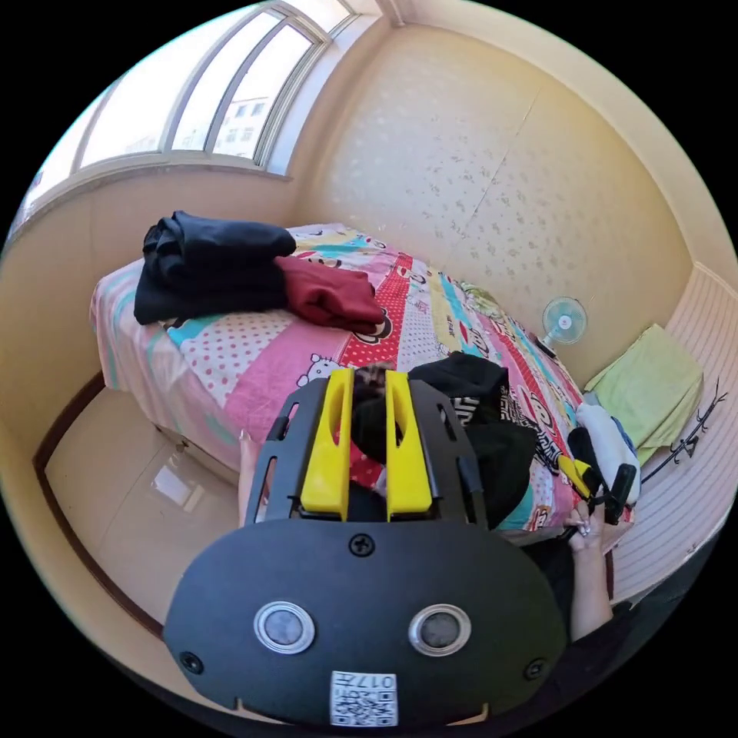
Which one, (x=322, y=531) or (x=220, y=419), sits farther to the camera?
(x=220, y=419)

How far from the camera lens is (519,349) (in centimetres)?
100.2

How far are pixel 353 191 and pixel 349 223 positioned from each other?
0.892ft

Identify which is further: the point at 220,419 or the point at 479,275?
the point at 479,275

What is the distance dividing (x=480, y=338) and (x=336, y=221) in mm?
1477

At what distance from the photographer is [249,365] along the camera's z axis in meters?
0.28

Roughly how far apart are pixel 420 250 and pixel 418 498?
5.831ft

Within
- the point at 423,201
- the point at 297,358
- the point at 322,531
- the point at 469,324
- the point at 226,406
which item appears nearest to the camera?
the point at 322,531

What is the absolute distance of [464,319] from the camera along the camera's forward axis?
91.1 centimetres

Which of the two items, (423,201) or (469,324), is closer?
(469,324)

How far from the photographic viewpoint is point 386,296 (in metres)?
0.69

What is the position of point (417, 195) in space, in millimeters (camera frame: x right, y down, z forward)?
(321, -1323, 1257)

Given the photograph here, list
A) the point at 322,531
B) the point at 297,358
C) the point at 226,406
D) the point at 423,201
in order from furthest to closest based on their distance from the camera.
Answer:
the point at 423,201 → the point at 297,358 → the point at 226,406 → the point at 322,531

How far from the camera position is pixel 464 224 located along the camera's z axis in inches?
51.25

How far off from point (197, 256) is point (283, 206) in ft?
5.19

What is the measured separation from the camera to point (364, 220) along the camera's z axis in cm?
144.3

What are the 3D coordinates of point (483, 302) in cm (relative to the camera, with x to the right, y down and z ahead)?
(73.5, -48.0, 128.6)

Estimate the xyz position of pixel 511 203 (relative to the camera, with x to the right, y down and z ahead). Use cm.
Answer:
(102.2, -126.7, 109.5)

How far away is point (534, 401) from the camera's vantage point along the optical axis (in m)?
0.64

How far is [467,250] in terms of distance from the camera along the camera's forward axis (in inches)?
55.40

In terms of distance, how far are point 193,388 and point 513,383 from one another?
33.93 inches

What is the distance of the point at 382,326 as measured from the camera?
53.9 centimetres

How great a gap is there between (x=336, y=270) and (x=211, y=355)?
0.42 meters
